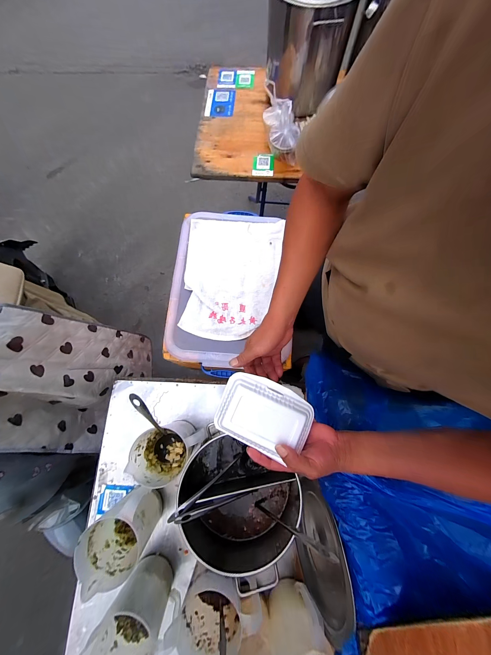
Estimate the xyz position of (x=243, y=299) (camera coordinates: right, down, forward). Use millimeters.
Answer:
(-6, -84, 715)

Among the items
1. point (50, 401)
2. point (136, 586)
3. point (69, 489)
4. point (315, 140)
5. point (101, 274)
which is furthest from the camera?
point (101, 274)

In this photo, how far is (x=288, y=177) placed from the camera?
2.990ft

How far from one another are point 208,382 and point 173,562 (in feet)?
1.757

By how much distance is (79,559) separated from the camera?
1.673 feet

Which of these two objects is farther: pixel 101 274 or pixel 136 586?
pixel 101 274

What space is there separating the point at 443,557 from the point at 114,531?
0.771m

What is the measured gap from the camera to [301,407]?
408 millimetres

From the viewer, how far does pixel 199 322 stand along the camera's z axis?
0.691m

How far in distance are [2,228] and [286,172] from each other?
84.87 inches

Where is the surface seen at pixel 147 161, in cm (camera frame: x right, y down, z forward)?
(-81.0, -137.4, 194.9)

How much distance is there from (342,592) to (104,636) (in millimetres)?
562

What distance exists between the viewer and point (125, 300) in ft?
5.103

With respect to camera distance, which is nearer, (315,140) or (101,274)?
(315,140)

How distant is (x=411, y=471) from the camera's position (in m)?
0.374

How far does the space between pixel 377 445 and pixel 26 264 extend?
182.2cm

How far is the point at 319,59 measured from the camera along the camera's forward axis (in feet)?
2.819

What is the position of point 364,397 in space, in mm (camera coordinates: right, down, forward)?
(258, 152, 511)

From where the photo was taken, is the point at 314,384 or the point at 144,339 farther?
the point at 144,339

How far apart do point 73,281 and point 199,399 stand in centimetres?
145.9

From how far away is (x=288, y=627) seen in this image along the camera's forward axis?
0.559 metres

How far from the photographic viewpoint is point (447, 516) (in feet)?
1.491

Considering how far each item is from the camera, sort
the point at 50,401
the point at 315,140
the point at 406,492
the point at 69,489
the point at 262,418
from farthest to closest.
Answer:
the point at 69,489, the point at 50,401, the point at 406,492, the point at 262,418, the point at 315,140
